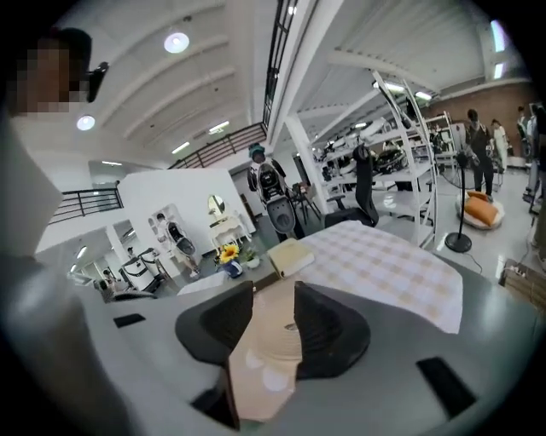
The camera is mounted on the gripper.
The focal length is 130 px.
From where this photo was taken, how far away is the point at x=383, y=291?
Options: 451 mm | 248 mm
248 mm
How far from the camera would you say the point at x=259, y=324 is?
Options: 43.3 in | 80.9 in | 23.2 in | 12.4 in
12.4 in
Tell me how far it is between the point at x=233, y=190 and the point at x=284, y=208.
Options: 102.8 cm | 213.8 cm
213.8 cm
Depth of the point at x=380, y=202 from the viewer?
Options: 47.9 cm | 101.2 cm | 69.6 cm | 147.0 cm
147.0 cm
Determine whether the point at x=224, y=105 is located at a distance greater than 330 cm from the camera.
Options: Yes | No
Yes
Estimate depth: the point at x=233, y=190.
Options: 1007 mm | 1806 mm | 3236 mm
3236 mm
